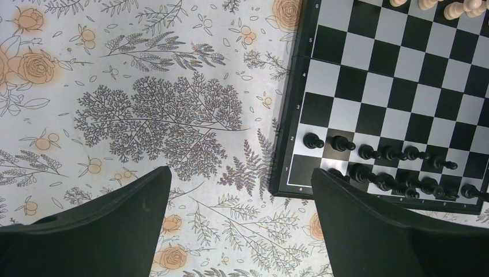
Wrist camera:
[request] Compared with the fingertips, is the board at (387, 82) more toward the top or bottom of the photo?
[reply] top
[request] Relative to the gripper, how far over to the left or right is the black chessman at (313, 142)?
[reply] right: 6.8cm
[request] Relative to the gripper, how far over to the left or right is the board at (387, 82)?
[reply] right: 15.1cm
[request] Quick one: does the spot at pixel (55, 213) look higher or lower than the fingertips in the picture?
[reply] lower
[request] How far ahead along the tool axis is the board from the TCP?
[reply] about 13.2cm
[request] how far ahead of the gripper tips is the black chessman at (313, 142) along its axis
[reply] about 7.3cm
